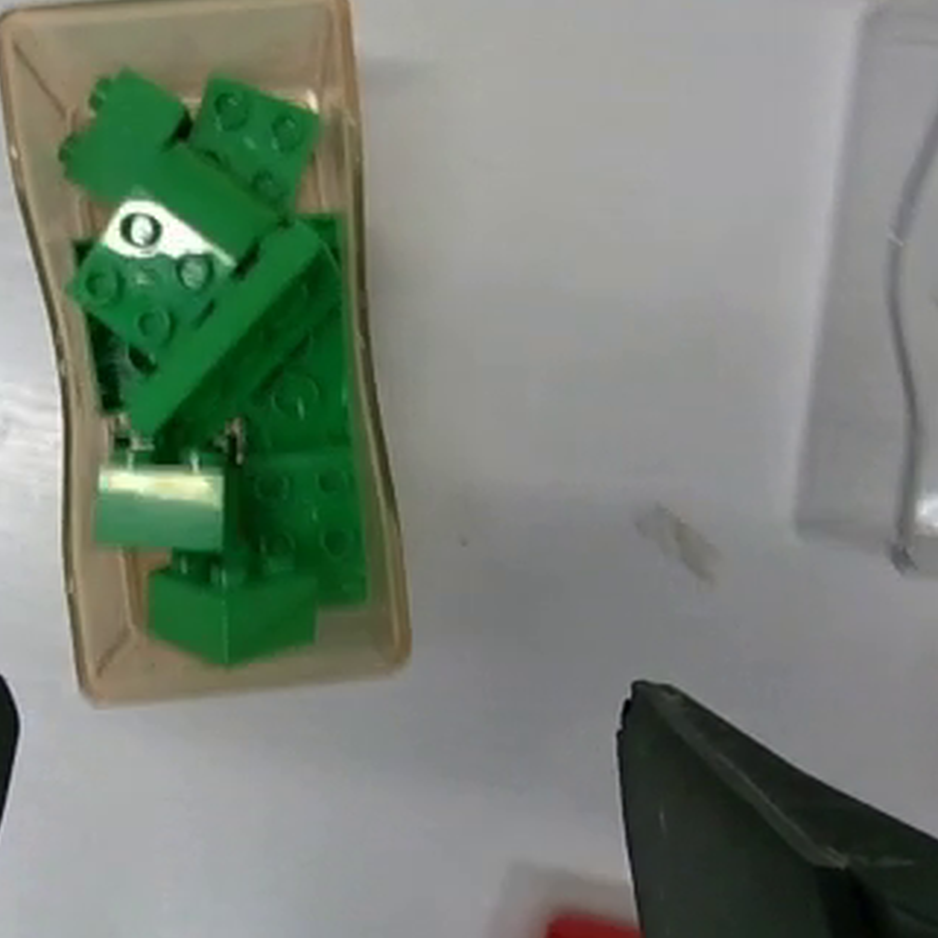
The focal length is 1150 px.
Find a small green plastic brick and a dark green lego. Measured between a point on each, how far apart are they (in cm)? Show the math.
Small green plastic brick: at (246, 130), depth ≈ 29.8 cm
Dark green lego: at (156, 504), depth ≈ 27.7 cm
Difference in the image plane ≈ 10.1 cm
Depth difference = 29.8 - 27.7 = 2.1 cm
Total distance = √(difference in the image plane² + depth difference²) = √(10.1² + 2.1²) = 10.3 cm
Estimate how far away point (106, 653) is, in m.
0.287
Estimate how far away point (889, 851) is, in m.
0.088
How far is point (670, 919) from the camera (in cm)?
12.0
